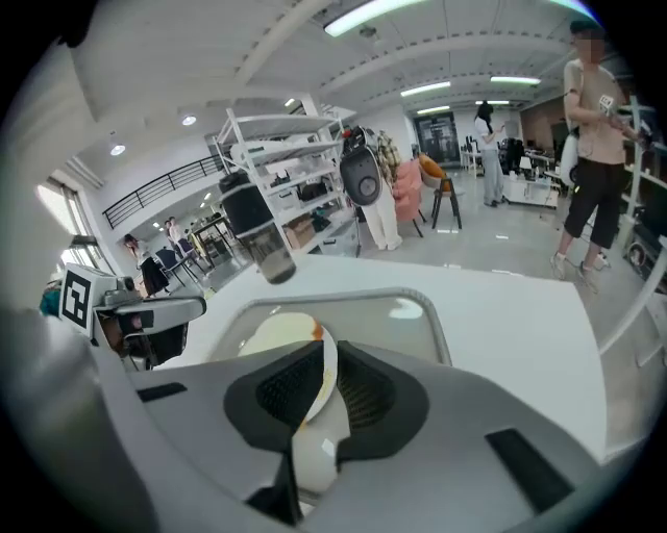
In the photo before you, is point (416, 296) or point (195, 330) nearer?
point (416, 296)

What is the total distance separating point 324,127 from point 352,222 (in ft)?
7.49

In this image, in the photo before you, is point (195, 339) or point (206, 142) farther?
point (206, 142)

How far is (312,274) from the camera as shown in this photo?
362 millimetres

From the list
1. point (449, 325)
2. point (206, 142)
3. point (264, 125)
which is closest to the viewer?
point (449, 325)

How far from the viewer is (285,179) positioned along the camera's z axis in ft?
5.69

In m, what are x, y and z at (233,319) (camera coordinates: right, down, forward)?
(-0.206, 0.114, 0.291)

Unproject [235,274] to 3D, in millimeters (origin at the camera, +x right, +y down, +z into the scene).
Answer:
(-1377, 136, 2029)

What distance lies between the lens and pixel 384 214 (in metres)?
1.48

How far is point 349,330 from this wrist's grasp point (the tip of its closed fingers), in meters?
0.11

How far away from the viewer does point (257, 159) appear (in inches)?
61.67

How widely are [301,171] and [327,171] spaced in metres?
0.42

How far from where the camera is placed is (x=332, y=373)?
0.16 metres

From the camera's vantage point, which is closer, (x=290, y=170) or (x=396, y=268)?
(x=396, y=268)

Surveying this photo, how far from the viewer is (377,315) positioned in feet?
0.70

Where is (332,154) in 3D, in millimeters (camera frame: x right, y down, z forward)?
(13, -2245, 2832)

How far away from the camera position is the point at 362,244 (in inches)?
80.84

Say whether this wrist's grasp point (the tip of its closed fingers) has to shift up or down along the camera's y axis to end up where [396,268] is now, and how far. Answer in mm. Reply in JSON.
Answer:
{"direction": "up", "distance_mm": 47}

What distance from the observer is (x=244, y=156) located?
4.409ft

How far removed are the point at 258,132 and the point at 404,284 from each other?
2652 millimetres

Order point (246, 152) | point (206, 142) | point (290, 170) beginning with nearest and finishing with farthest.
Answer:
point (246, 152)
point (290, 170)
point (206, 142)

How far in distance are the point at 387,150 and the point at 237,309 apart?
1.59 m

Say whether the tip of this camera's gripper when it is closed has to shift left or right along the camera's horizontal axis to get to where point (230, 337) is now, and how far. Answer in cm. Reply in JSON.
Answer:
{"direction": "left", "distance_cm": 18.9}

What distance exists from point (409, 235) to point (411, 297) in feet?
6.22

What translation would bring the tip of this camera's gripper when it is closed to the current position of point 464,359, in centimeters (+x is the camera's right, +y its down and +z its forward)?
(14.5, 4.7, 1.5)

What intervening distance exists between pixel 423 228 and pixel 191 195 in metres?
8.49

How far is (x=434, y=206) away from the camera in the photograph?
2.00m
